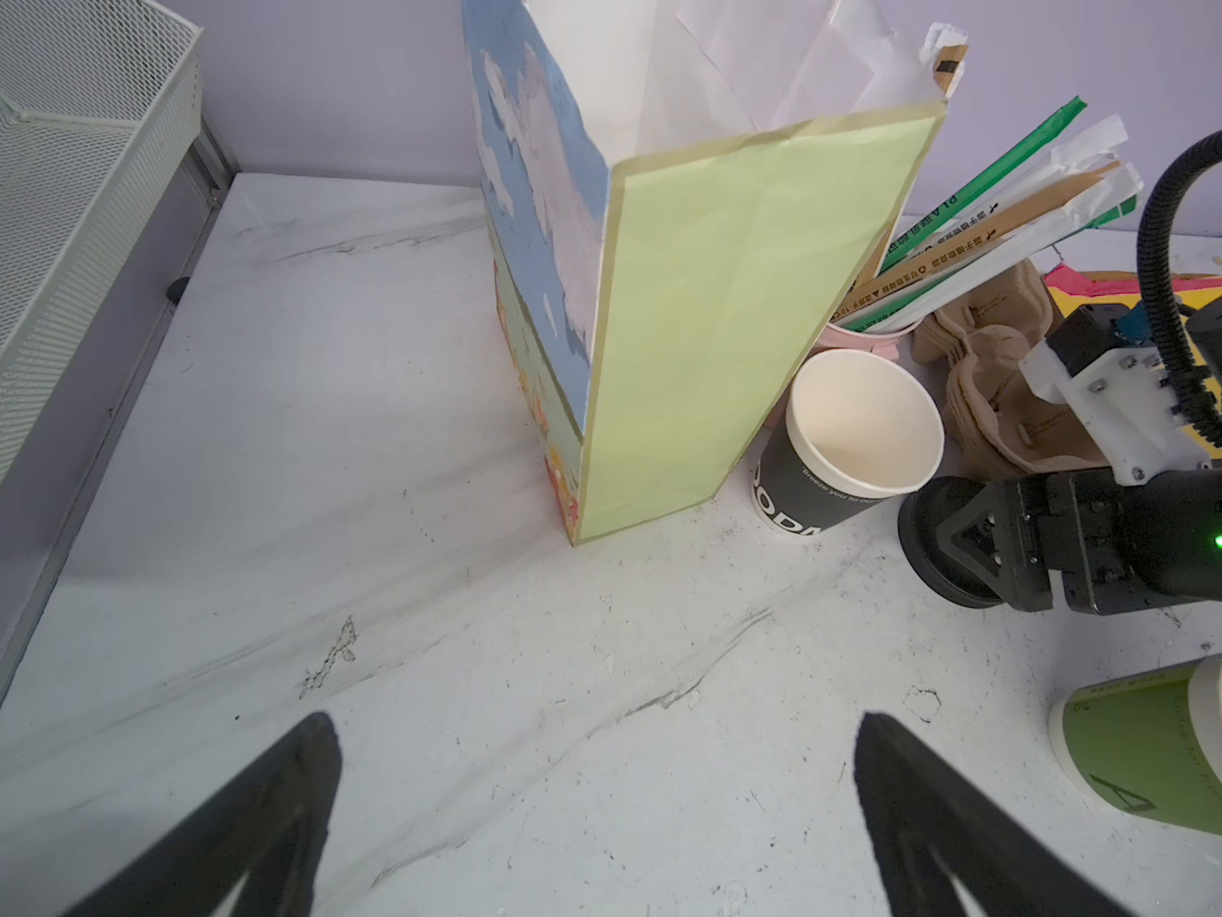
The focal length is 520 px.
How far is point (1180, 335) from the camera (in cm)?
21.2
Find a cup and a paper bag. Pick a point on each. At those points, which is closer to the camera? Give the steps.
Cup: at (854, 450), depth ≈ 33.7 cm
Paper bag: at (686, 231), depth ≈ 14.8 cm
Depths: 14.8 < 33.7
Closer: paper bag
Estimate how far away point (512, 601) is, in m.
0.339
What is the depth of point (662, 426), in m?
0.246
